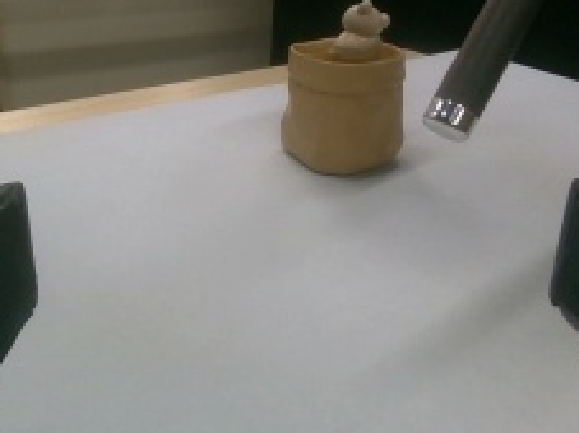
### how wide the pot at (343, 113) is?
Side to side, the width of the pot at (343, 113) is about 0.075 meters.

### Farther one, the metal cap at (452, 118) or the pot at (343, 113)?
Seen from the camera, of the metal cap at (452, 118) and the pot at (343, 113) the further one is the pot.

### From the pot at (343, 113), how far is the metal cap at (452, 118)?
distance from the pot at (343, 113) to the metal cap at (452, 118) is roughly 0.145 meters

